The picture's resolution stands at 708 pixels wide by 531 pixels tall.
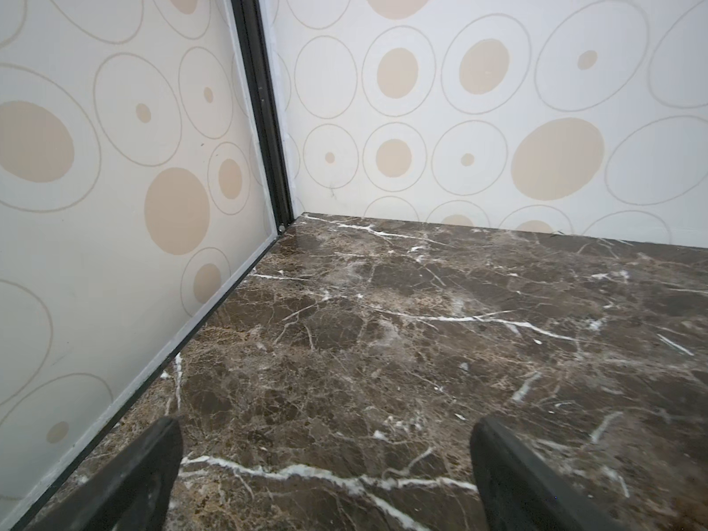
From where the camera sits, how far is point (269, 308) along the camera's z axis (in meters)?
0.37

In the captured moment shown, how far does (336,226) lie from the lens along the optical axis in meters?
0.53

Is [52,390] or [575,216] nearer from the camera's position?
[52,390]

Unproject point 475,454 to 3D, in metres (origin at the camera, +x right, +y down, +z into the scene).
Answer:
(0.037, 0.055, 0.096)

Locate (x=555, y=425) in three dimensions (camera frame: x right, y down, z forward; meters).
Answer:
(0.158, 0.119, 0.252)

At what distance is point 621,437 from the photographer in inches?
9.66

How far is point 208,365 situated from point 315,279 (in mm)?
169

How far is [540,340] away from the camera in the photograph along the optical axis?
31.9 cm

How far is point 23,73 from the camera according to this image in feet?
0.69

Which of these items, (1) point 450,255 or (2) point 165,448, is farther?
(1) point 450,255

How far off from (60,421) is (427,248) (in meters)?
0.47

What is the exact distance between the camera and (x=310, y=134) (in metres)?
0.52

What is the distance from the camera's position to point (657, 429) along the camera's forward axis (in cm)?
25.0

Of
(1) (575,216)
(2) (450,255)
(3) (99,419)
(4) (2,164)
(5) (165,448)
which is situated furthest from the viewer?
(1) (575,216)

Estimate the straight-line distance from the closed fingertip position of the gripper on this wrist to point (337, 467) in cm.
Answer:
16.2

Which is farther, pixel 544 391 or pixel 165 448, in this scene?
pixel 544 391

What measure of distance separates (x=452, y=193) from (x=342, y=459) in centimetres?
41.0

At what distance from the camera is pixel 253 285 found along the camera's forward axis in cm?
40.4

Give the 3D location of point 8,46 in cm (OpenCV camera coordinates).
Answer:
(-26.4, -15.7, 20.1)

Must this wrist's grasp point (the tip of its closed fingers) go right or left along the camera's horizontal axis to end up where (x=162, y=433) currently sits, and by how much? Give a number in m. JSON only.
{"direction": "left", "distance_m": 0.045}

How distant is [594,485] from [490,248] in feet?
0.94

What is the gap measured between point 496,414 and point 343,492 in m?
0.14

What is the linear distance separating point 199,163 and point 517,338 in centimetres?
44.0

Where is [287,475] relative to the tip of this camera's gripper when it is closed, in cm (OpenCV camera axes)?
(-4.2, 9.8, 12.9)

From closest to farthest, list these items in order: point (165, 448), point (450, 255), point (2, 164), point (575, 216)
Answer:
1. point (165, 448)
2. point (2, 164)
3. point (450, 255)
4. point (575, 216)

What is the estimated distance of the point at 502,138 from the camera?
450 millimetres

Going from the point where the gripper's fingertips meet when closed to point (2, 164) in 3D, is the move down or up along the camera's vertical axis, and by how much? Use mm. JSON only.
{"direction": "up", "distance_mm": 124}
